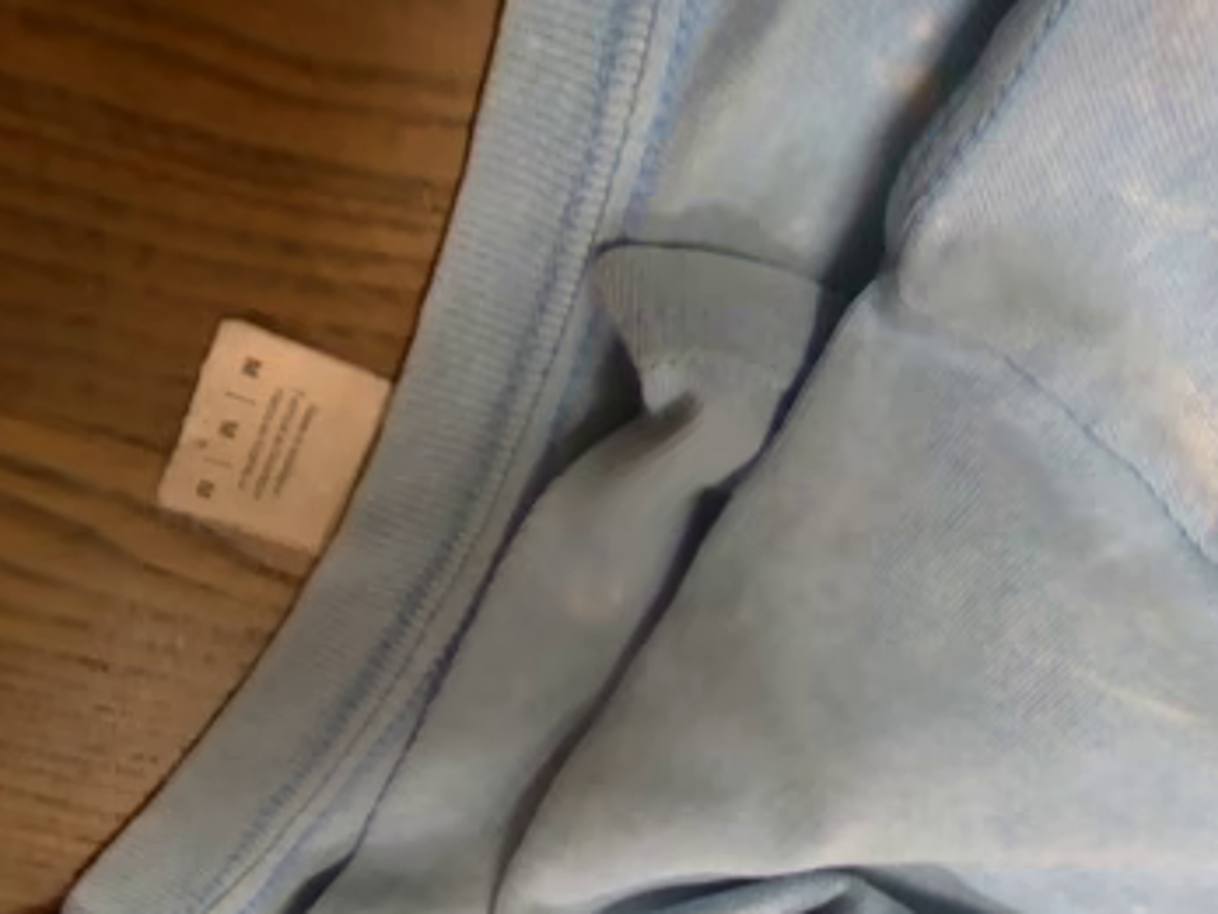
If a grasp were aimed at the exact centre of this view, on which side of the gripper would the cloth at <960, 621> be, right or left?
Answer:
right
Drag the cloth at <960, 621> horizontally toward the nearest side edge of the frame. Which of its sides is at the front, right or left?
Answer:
right
